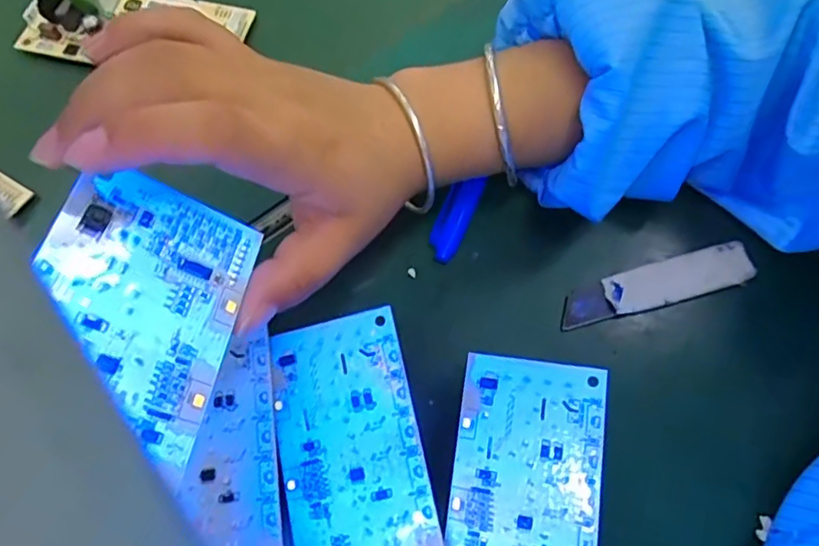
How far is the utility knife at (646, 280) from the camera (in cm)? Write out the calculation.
Opposite edges: (562, 314), (750, 260)
Real span parallel to the image plane: about 9.1 cm
Span in pixels = sqrt((750 - 562)^2 + (314 - 260)^2) = 196 px
Focal length: about 600 px
Depth = focal length * real span / span in pixels = 600 * 9.1 / 196 = 27.9 cm
